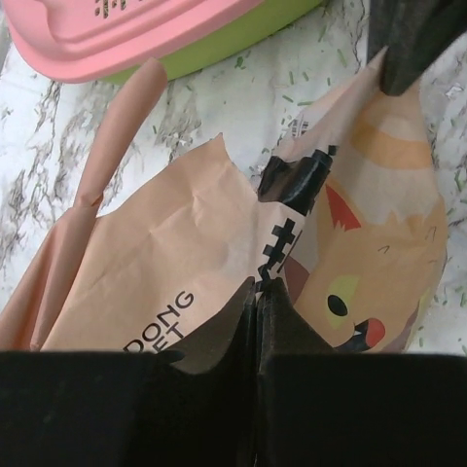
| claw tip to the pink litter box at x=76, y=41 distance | 210 mm. |
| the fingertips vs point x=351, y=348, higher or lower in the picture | Higher. |
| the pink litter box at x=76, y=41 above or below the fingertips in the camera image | Above. |
